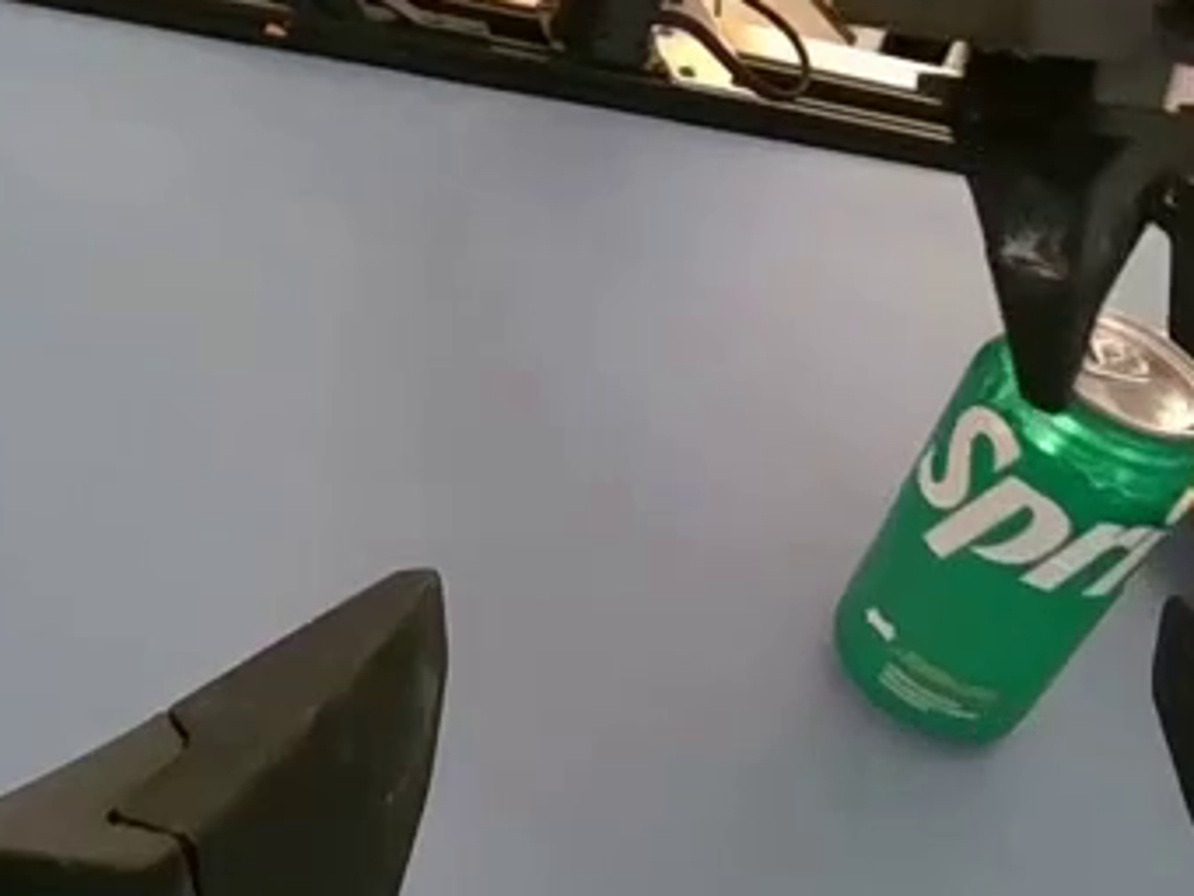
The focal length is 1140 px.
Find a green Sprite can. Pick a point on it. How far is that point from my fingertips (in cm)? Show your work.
Where the fingertips would meet: pixel (831, 640), depth ≈ 10.9 cm
Green Sprite can: pixel (1048, 491), depth ≈ 26.8 cm
Forward = object depth - fingertip depth = 26.8 - 10.9 = 15.9 cm
Right of the fingertips ≈ 6.7 cm
Down from the fingertips ≈ -0.8 cm
Straight-line distance = √(forward² + right² + down²) = √(15.9² + 6.7² + (-0.8)²) = 17.3 cm
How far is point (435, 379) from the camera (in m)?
0.39
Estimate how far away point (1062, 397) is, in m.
0.26
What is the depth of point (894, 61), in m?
0.74
